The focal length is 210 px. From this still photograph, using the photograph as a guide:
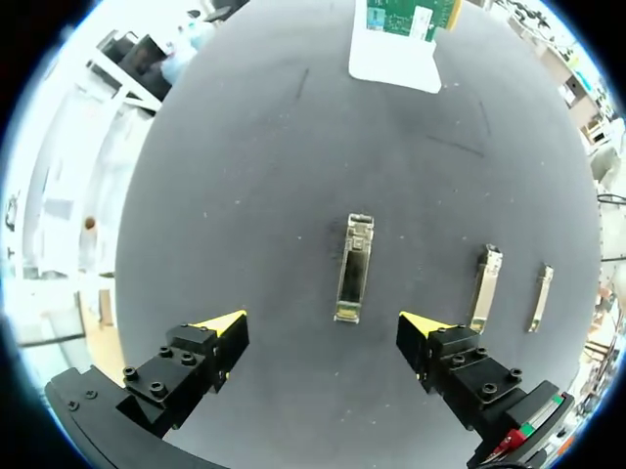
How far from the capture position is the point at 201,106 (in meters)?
0.144

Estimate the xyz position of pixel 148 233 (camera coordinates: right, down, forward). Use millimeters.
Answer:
(-155, -6, 137)

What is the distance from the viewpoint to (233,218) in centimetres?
12.9

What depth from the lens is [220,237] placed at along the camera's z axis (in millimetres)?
129

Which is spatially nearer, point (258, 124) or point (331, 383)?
point (331, 383)

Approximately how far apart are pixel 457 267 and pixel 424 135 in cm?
9.4

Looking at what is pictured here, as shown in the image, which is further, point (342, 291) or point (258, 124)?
point (258, 124)

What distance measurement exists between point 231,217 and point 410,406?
18.8cm

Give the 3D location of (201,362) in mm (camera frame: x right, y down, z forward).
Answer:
(-43, 44, 55)

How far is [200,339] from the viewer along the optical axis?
0.063 m

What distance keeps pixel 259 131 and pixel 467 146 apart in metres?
0.159

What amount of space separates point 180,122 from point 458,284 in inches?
10.78

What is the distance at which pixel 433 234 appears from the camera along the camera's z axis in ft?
0.381

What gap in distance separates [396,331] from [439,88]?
198mm

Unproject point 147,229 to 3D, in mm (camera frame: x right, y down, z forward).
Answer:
(-158, -9, 137)

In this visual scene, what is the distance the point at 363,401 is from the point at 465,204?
5.98 inches

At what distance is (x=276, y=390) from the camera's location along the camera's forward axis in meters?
0.115

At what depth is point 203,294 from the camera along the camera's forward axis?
12.6 centimetres

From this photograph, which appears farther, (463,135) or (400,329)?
(463,135)

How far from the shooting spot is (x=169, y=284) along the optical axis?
13.0cm

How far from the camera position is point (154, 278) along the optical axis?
132 millimetres
